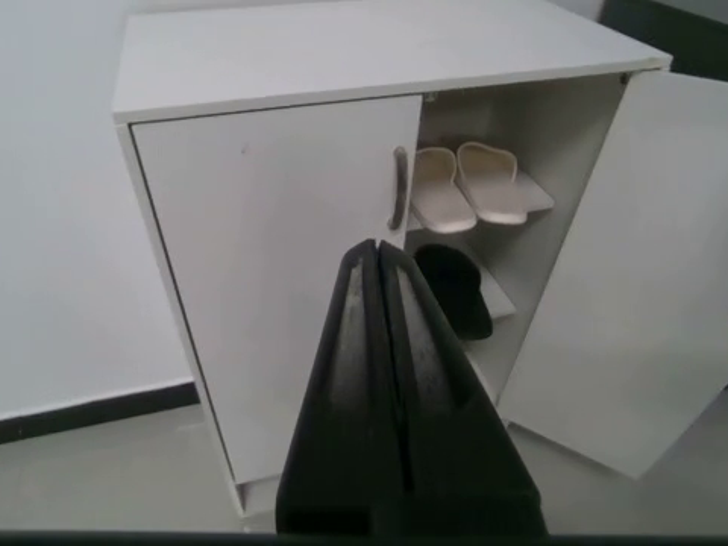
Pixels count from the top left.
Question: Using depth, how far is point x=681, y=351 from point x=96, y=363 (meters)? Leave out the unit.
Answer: 0.885

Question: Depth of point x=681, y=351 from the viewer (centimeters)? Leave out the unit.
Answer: 62.5

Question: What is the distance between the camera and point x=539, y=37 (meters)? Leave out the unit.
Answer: 0.499

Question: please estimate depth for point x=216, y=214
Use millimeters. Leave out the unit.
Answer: 413

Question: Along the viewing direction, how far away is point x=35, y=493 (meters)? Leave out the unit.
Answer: 0.834

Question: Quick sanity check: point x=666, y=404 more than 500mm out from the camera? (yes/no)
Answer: Yes.

